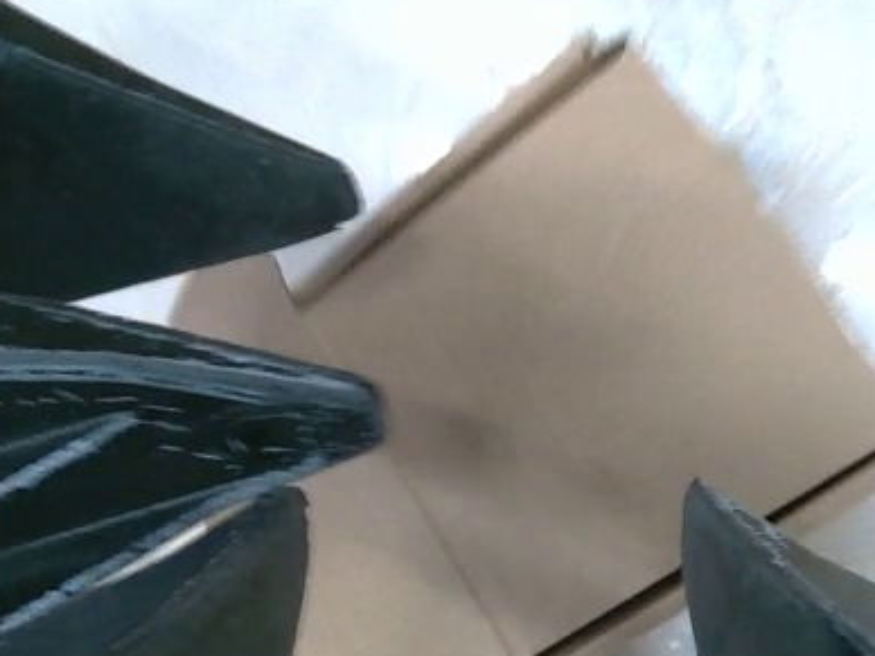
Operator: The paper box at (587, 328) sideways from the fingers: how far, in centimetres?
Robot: right: 2.1
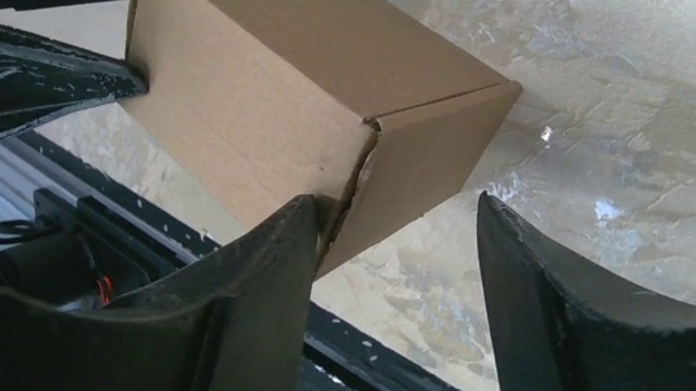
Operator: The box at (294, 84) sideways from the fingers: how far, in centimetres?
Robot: left: 2.9
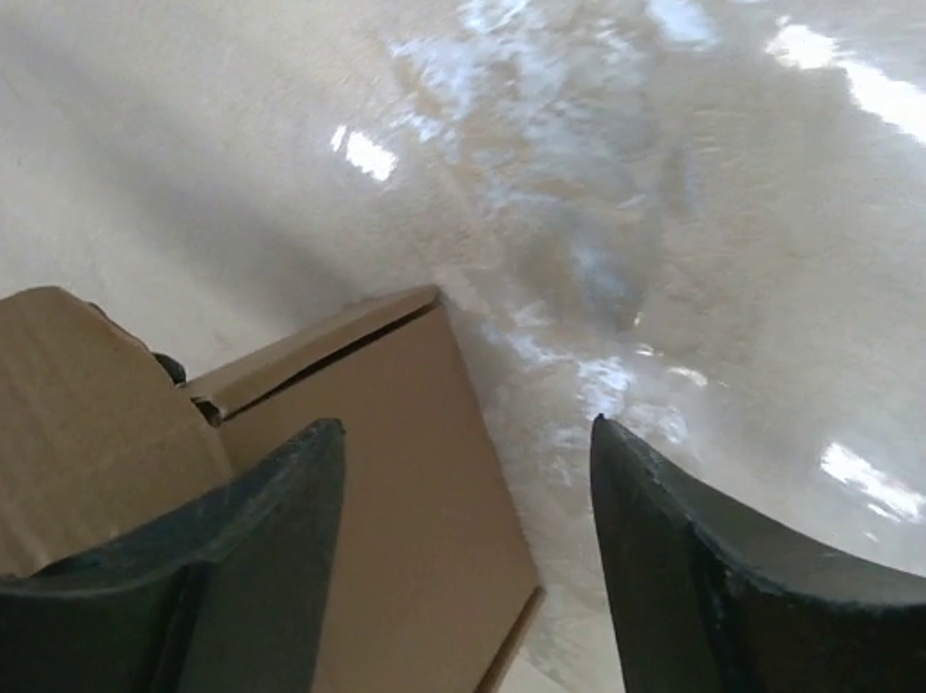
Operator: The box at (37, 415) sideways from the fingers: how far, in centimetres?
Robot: left: 7.8
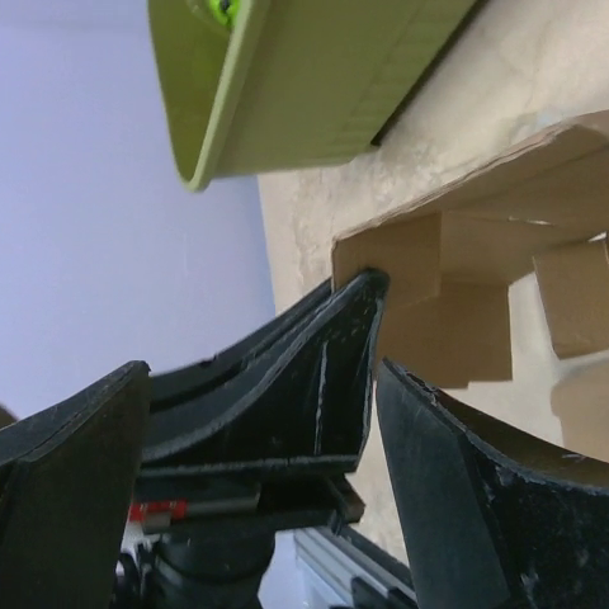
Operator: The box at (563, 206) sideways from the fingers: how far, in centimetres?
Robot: right: 12.4
